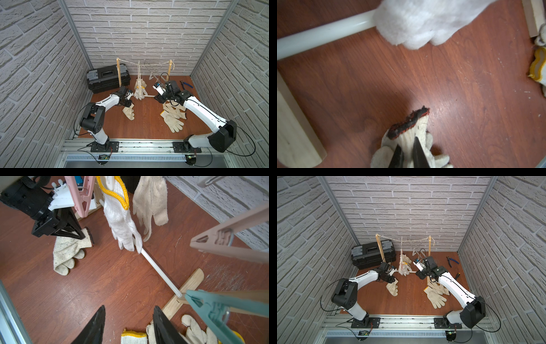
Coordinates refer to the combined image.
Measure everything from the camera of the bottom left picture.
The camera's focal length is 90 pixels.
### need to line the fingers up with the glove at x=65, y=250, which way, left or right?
left

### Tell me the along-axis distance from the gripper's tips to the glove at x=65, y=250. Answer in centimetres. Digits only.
20.3

